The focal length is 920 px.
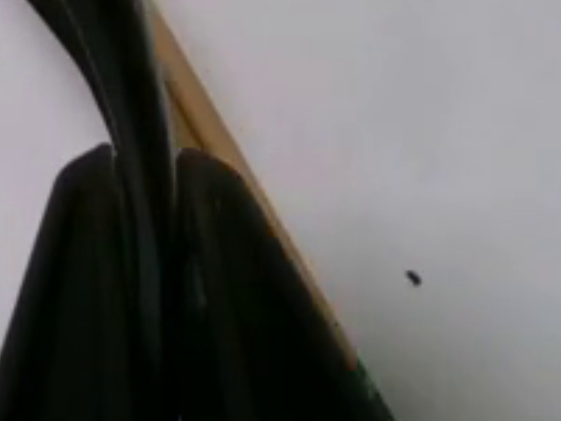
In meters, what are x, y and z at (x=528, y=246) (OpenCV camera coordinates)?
(0.048, 0.007, 0.196)

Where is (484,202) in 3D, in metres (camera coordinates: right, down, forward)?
(0.039, -0.002, 0.196)

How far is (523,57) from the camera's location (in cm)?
19.9

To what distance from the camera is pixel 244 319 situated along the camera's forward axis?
9.0 cm

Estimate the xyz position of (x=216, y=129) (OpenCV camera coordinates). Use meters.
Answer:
(-0.014, -0.017, 0.189)

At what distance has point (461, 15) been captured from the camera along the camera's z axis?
198mm

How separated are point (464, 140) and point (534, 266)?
0.093 ft

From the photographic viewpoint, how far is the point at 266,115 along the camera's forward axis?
0.630 ft

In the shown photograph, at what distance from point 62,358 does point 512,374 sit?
13.0cm

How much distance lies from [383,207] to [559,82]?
0.04 metres

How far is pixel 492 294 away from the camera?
0.20 meters

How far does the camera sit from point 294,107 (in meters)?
0.19

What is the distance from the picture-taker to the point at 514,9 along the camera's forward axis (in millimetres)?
200

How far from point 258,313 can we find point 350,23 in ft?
0.38

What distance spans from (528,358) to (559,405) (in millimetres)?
11

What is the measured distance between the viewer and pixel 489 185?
196 mm

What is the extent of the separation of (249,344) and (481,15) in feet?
0.43

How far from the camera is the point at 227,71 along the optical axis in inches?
7.55
